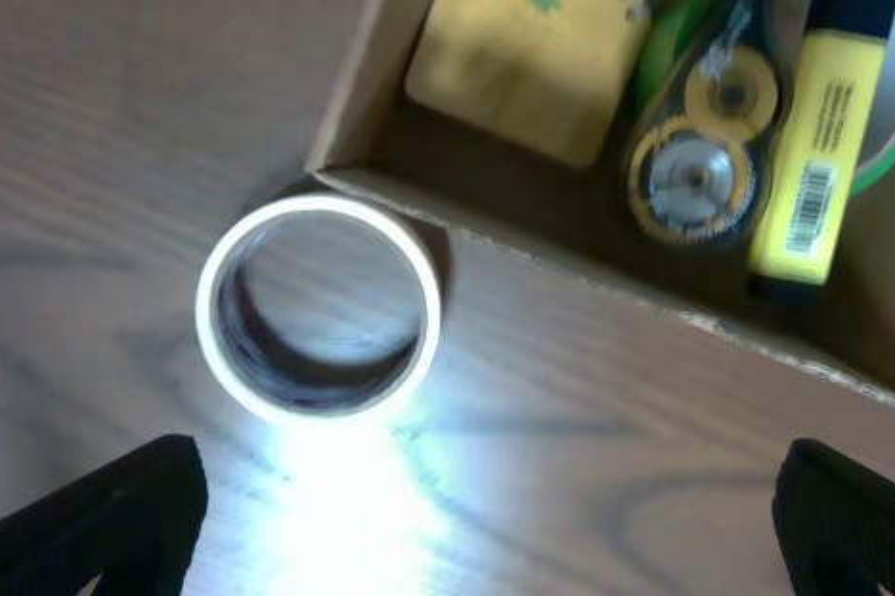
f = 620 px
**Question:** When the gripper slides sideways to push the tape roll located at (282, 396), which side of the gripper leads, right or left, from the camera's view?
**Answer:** left

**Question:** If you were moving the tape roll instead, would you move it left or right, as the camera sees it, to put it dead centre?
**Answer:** right

